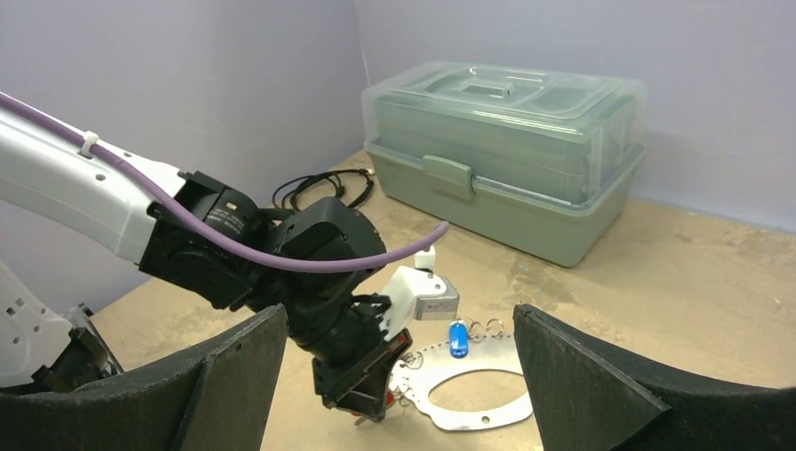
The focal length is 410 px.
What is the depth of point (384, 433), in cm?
43.5
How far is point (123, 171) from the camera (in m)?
0.270
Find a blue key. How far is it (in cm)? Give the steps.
Location: (460, 348)
Endpoints: (458, 320), (458, 358)
Apparent span = 358 - 320 = 38 px
Real span ≈ 4.9 cm
Depth = focal length × real span / apparent span = 410 × 4.9 / 38 = 52.9 cm
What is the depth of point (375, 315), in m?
0.367
